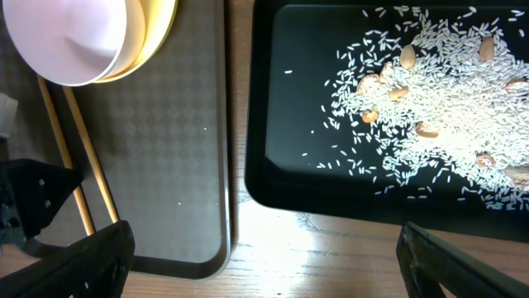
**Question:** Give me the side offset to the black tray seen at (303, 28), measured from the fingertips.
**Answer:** right 3.6 cm

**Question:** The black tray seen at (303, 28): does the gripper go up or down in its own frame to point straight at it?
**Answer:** up

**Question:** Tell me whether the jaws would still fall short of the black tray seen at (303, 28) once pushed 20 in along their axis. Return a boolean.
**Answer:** false

